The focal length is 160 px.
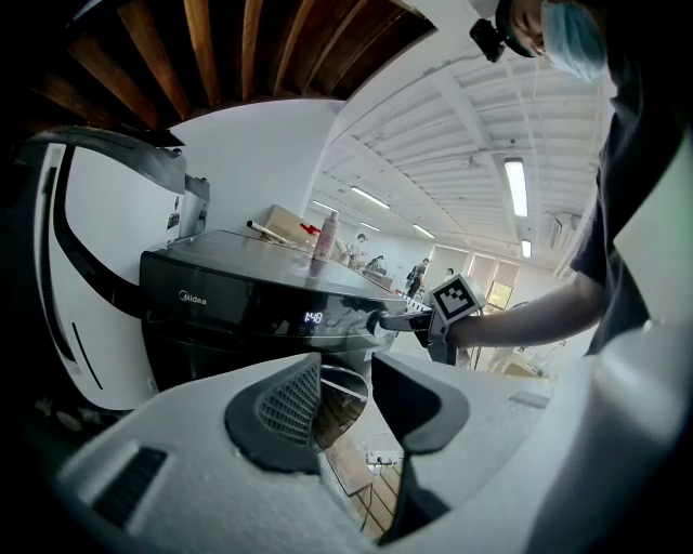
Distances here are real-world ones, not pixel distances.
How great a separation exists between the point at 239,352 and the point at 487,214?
4.20m

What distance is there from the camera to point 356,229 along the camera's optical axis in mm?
6397

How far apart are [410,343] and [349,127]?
3.32 meters

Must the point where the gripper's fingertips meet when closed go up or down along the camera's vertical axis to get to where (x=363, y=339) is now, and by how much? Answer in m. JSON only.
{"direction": "down", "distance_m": 0.102}

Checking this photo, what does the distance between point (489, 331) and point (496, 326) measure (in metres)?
0.01

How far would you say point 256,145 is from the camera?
3.737 feet

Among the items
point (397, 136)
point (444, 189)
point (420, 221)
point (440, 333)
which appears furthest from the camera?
point (420, 221)

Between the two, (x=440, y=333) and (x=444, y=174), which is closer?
(x=440, y=333)

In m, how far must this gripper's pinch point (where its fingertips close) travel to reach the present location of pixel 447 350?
0.23

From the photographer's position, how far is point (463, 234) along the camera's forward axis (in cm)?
423.1

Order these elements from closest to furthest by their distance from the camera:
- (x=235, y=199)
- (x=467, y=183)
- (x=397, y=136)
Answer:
(x=235, y=199), (x=397, y=136), (x=467, y=183)

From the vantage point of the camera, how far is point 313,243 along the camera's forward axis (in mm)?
1087

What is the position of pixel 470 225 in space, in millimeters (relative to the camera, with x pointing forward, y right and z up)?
(3625, 3221, 1301)

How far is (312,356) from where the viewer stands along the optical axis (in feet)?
0.33

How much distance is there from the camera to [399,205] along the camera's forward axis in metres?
4.21

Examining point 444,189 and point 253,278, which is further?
point 444,189

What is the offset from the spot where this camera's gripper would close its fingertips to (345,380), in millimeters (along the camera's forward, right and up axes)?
(230, -12, -191)

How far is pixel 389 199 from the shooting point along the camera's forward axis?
4.08 meters

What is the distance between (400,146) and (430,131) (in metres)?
0.59

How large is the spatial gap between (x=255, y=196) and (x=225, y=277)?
150.6 centimetres

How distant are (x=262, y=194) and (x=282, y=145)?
514 millimetres

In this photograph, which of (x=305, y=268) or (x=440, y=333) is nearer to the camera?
(x=440, y=333)

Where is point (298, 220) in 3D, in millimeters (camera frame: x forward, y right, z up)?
(1486, -472, 525)

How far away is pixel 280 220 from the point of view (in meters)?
1.40

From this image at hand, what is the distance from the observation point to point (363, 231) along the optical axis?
252.63 inches

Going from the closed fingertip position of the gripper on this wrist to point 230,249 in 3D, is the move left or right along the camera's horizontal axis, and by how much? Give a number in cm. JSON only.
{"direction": "left", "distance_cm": 29.2}

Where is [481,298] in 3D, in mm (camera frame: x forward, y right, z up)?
(234, 229, -40)
